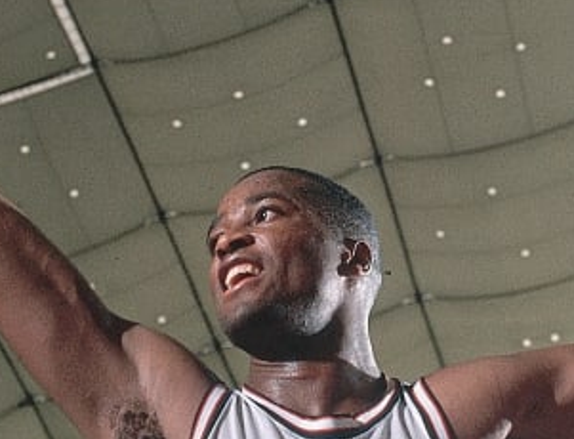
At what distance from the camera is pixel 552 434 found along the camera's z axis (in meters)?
3.81

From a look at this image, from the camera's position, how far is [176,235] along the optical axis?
1682cm

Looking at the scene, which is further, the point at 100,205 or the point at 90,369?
the point at 100,205

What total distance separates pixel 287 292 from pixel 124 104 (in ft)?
39.7

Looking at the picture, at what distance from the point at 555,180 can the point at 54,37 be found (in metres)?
4.86

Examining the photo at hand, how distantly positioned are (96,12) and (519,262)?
4935mm

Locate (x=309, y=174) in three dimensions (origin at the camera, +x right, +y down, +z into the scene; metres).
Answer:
(0.05, -0.10, 4.11)

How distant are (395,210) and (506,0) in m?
2.55

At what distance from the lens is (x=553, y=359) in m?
3.88

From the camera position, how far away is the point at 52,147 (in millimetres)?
15993

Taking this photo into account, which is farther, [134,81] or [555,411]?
[134,81]

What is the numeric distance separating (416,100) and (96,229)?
324cm

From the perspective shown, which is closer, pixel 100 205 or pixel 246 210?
pixel 246 210

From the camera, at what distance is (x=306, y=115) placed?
16.1 meters

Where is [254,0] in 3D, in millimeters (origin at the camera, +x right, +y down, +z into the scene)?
(-275, -1857, 15230)

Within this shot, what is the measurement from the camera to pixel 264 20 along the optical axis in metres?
15.4

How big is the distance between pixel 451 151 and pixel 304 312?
12665mm

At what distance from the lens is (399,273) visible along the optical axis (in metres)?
17.6

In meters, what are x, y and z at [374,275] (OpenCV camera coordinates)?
(0.20, 0.13, 4.07)

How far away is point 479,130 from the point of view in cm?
1620

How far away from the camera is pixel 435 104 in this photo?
1603 centimetres
